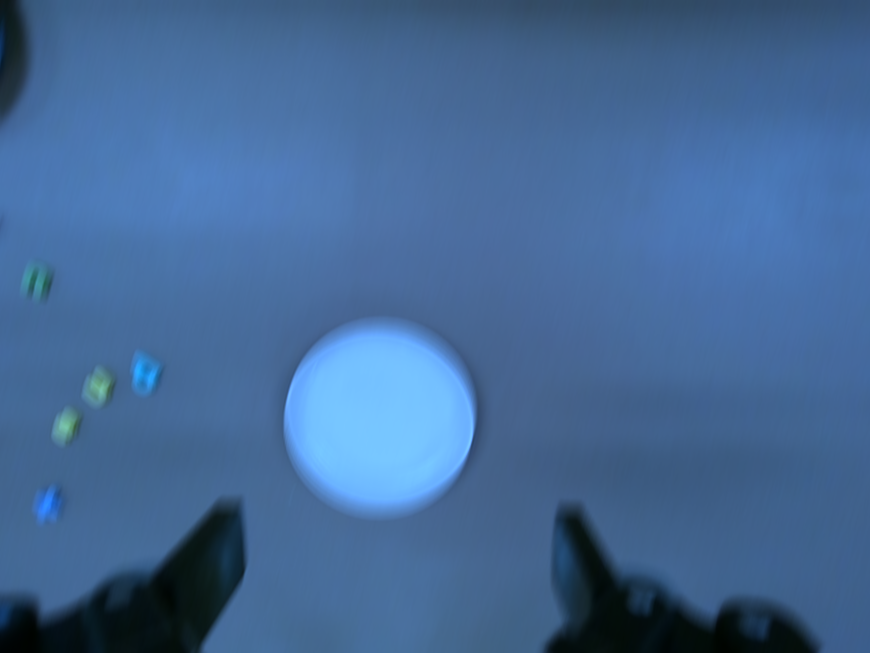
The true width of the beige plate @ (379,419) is 200 mm.
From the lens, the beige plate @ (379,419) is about 568 mm away.
